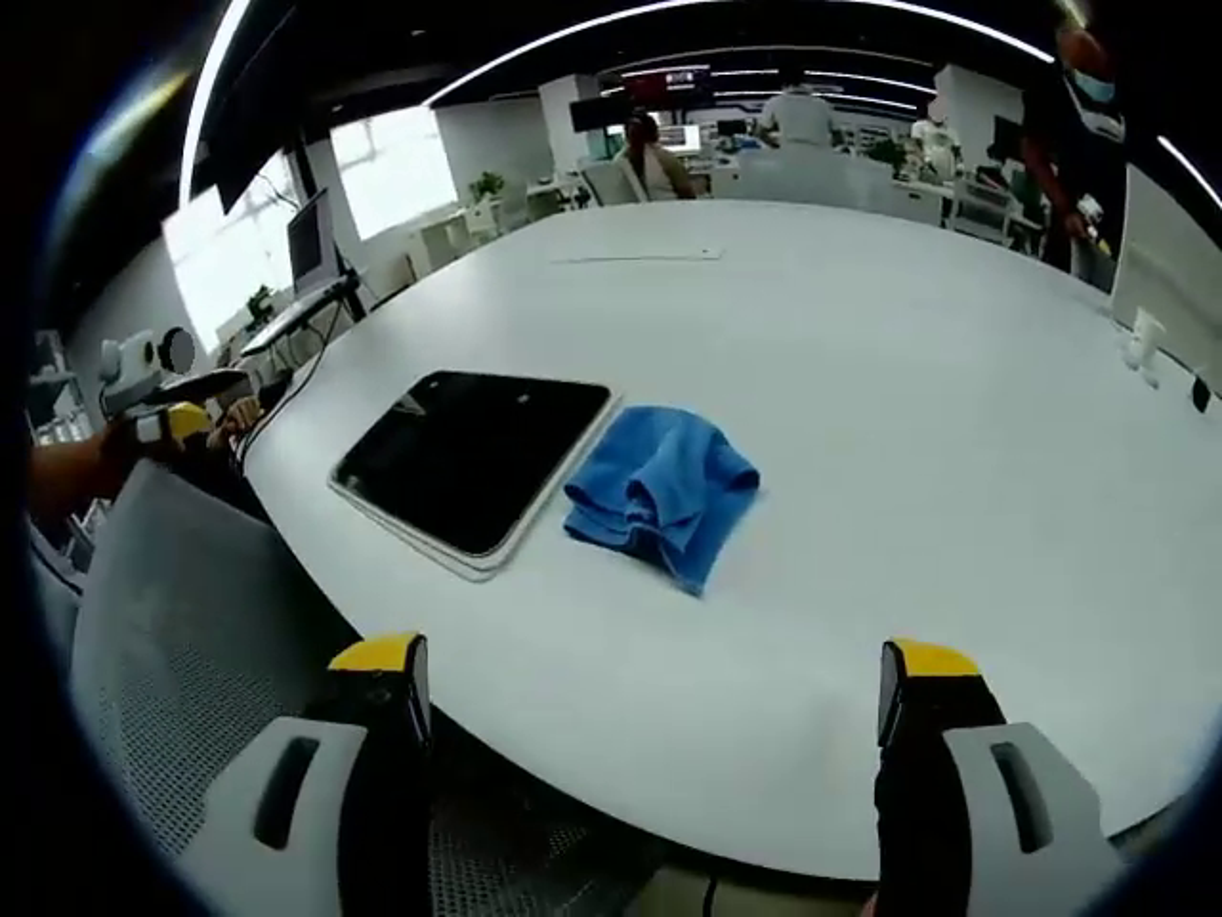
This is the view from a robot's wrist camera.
Input: How much jaw opening does the blue cleaning cloth require (cm)? Format: JSON
Output: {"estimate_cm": 8.7}
